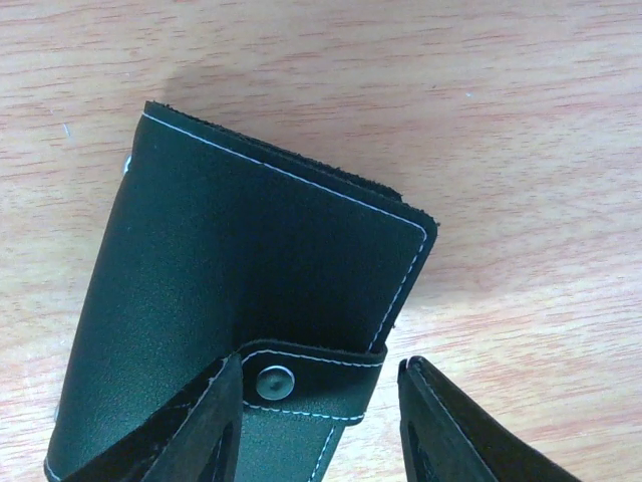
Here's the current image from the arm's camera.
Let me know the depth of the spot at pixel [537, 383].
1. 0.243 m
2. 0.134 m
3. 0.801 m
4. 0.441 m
2
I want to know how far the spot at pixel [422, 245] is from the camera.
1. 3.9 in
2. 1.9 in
1
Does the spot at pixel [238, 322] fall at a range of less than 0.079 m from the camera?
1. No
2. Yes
1
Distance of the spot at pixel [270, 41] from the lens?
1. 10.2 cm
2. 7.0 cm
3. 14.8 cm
1
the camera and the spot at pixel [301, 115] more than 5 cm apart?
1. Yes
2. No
1
